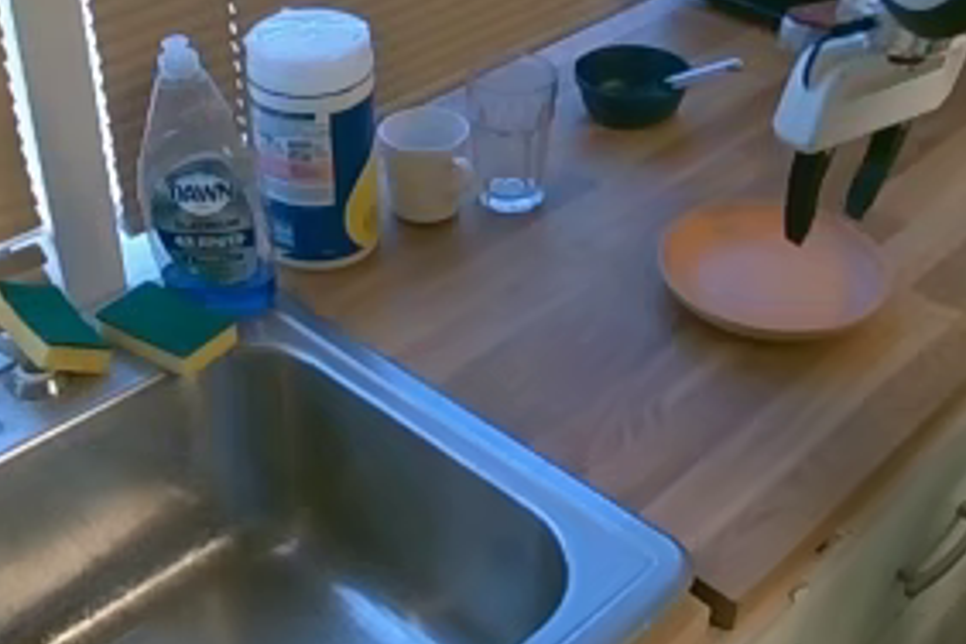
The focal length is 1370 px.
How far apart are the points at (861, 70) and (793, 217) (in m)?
0.141
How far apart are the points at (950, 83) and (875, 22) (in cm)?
14.7
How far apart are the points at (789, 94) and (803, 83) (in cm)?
1.5
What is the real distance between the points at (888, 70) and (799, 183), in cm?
10.8
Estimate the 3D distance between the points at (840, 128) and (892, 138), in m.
0.105
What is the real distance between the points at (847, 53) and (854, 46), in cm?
1.7
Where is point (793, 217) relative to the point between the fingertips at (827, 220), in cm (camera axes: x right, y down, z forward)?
-3.8, -0.4, -3.7
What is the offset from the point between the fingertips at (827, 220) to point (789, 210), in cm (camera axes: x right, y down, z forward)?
-4.0, -0.9, -3.6
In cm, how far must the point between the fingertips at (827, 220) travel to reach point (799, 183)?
7.4
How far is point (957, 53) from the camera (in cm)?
108.0
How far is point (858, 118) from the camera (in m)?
1.028
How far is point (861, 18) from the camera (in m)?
0.998
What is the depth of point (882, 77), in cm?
102.8
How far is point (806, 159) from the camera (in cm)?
104.6
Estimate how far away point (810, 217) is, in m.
1.071
